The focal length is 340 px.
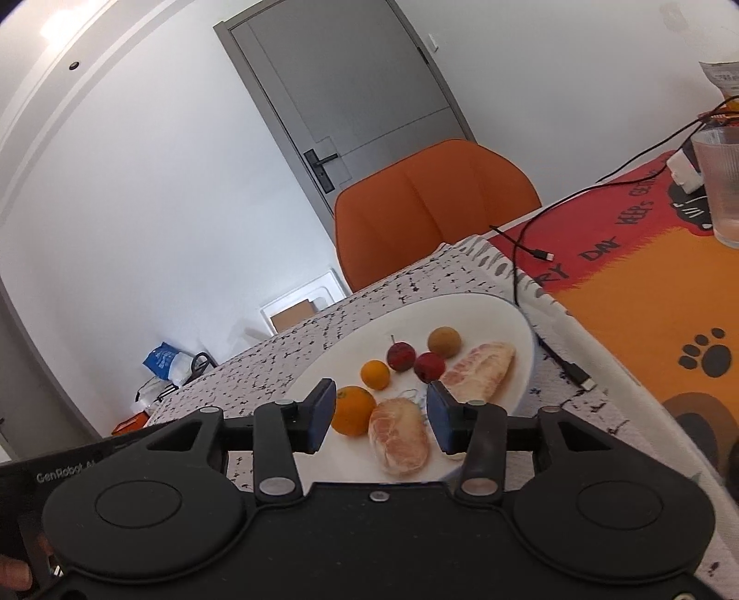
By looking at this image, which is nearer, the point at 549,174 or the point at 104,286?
the point at 549,174

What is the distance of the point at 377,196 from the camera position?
2.498 ft

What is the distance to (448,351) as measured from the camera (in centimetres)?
26.3

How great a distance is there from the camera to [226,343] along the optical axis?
1883 millimetres

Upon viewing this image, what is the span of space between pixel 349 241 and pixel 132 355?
204.0 cm

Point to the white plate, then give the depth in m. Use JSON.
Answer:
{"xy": [485, 307], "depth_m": 0.255}

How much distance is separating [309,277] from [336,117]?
829mm

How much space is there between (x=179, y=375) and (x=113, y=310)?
0.702 meters

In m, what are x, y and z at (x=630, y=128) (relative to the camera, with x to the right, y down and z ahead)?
(0.571, -0.404, 0.553)

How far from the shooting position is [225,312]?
5.974ft

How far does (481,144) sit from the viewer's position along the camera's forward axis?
1497mm

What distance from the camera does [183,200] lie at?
5.193ft

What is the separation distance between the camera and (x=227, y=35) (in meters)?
1.246

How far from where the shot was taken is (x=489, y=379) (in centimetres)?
20.0

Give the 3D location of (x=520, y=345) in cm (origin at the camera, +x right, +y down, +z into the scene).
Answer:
(8.8, 2.5, 20.2)

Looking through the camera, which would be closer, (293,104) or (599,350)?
(599,350)

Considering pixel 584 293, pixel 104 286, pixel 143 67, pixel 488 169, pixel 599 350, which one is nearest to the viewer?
pixel 599 350

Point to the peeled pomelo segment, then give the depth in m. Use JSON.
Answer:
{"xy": [400, 437], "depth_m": 0.197}

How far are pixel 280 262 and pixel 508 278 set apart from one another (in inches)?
61.65
